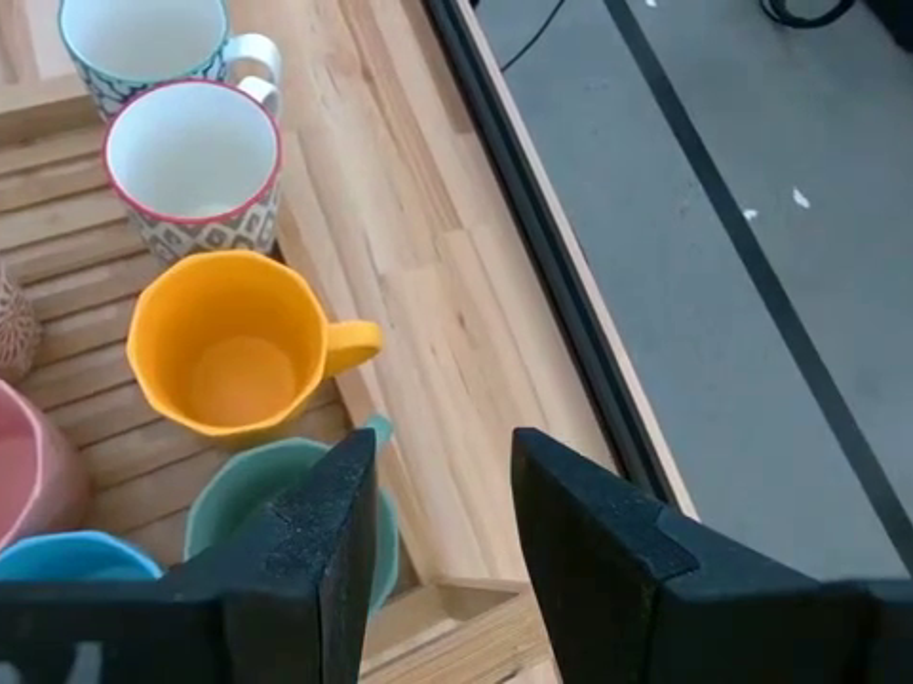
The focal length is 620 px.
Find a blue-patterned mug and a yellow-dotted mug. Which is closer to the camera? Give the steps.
Blue-patterned mug: at (141, 44), depth ≈ 32.0 cm
Yellow-dotted mug: at (234, 342), depth ≈ 36.7 cm
Depths: 32.0 < 36.7
Answer: blue-patterned mug
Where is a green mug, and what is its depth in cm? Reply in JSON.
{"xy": [265, 468], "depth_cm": 27.8}
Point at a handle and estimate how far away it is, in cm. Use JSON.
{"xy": [352, 339], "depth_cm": 30.2}
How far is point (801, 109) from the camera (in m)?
1.717
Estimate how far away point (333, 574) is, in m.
0.067
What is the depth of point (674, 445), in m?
1.310
